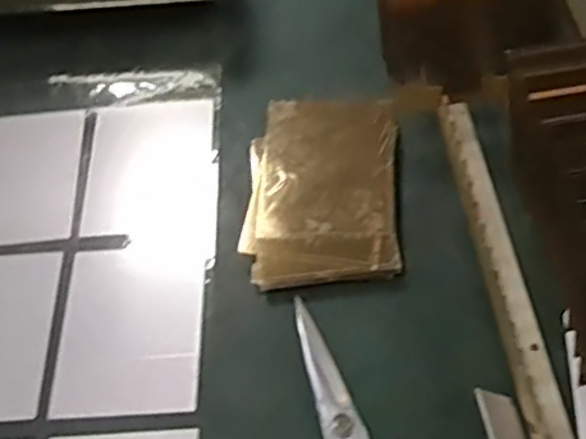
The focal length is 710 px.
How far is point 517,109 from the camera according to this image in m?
0.361

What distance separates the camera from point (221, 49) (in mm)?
519

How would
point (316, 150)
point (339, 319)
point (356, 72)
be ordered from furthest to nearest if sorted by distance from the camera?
point (356, 72) > point (316, 150) > point (339, 319)

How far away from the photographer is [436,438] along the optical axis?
1.215ft

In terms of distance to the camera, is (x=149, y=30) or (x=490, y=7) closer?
(x=490, y=7)

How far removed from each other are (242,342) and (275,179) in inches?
3.89

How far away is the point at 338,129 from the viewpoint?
17.75 inches

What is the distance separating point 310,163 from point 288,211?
0.038 metres

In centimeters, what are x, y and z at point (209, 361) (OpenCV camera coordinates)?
(-4.5, 7.8, 40.4)

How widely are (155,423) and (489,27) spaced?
1.066 ft

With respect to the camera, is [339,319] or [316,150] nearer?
[339,319]

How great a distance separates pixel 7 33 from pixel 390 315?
1.133 feet

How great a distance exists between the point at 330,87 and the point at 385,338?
187 mm

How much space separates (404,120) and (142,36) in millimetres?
207

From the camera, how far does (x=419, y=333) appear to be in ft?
1.309

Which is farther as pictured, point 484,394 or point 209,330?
point 209,330

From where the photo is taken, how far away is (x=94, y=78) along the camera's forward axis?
1.714 feet

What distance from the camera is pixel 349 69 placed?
498 millimetres

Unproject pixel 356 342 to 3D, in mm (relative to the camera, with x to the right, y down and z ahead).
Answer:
(36, 68, 399)

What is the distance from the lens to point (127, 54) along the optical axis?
0.528m

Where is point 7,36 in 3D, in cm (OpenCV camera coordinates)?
(-20.4, -13.2, 53.0)

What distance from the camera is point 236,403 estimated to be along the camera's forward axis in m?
0.389

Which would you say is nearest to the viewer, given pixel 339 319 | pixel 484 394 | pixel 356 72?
pixel 484 394
